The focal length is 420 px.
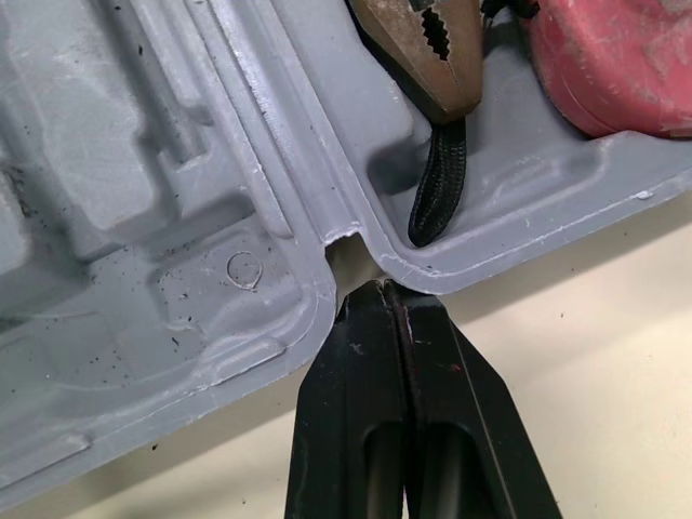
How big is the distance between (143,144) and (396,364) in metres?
0.069

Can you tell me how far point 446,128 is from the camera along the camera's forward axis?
0.291 ft

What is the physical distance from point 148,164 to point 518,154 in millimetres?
82

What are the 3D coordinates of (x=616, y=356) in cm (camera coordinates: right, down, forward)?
(6.2, 2.2, 9.7)

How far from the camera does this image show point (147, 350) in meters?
0.097

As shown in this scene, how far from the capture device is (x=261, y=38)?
0.085m

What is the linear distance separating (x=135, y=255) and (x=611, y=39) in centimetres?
10.9

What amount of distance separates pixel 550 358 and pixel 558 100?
0.190 ft

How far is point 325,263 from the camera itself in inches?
3.22

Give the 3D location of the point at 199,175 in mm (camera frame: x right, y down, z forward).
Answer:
(-32, -19, 89)

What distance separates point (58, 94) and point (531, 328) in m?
0.114

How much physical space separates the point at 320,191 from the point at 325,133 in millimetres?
12

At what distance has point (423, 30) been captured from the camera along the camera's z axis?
0.274ft

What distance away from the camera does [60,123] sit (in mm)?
87

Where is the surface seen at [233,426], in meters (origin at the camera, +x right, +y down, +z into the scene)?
(-0.028, 0.039, 0.099)

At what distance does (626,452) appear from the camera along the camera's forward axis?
0.095 meters

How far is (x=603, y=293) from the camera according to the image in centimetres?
9.6

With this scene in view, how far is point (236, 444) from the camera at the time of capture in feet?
0.321
